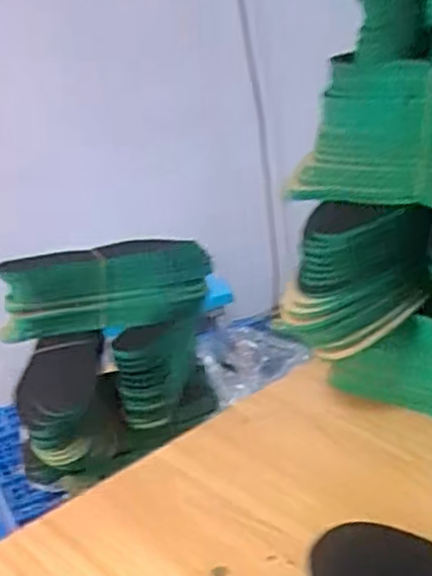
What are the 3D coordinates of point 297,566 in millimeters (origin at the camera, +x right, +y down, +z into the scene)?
(52, 178, 421)

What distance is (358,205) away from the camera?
521mm

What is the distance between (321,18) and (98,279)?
58.9cm

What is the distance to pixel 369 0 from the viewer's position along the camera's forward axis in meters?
0.48

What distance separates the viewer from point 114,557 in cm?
44.8

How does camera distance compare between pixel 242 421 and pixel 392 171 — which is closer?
pixel 392 171

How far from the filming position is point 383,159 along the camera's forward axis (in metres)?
0.50

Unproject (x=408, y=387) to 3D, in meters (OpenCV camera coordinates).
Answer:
(0.165, 0.085, 0.575)

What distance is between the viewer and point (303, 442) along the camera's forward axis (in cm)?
55.4

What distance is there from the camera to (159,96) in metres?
1.17

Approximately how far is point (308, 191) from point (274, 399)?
0.642ft

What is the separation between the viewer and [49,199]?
56.74 inches

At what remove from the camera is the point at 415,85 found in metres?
0.48

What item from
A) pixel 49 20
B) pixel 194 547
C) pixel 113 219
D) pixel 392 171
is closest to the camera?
pixel 194 547

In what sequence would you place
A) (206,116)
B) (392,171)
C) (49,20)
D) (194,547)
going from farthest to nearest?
(206,116) → (49,20) → (392,171) → (194,547)

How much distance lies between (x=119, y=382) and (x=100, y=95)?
0.52 meters

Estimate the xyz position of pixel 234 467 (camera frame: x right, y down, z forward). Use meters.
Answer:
(0.014, 0.141, 0.527)

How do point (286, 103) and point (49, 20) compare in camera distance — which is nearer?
point (49, 20)

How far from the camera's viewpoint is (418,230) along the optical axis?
1.627 ft

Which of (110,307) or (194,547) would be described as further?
(110,307)

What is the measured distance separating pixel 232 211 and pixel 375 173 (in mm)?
1041

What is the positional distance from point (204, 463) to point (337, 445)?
0.11 m

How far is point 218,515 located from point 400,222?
249 millimetres
